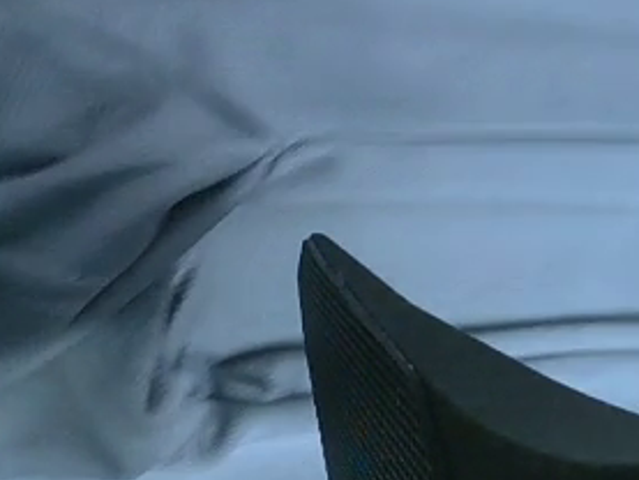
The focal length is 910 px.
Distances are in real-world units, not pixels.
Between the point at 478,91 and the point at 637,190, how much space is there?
4.9 cm

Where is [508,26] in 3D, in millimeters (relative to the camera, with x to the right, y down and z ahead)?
(36, -41, 177)

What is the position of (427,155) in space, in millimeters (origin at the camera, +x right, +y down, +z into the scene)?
(21, -17, 185)

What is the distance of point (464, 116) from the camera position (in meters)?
0.184

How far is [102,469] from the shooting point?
0.199m

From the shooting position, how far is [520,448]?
68mm

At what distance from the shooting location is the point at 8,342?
17.4 cm

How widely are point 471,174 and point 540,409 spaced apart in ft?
0.369

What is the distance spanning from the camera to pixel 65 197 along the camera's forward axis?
163 millimetres

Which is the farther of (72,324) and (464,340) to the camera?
(72,324)

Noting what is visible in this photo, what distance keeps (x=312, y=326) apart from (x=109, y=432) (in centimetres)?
7.6

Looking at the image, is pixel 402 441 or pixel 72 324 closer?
pixel 402 441

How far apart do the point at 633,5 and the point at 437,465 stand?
0.133m

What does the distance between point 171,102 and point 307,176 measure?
0.107 feet

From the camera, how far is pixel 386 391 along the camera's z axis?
0.095 meters

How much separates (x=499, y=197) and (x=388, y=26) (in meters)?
0.048

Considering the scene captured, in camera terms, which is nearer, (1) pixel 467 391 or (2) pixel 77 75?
(1) pixel 467 391

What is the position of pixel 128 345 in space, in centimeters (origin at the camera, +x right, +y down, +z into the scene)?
(-3.9, 2.1, 18.4)

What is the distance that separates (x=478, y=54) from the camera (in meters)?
0.177

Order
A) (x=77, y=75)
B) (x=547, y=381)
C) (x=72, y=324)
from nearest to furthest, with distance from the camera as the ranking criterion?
(x=547, y=381) < (x=77, y=75) < (x=72, y=324)

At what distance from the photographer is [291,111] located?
0.170 metres

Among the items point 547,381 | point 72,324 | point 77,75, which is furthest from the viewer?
point 72,324

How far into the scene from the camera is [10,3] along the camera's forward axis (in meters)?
0.141
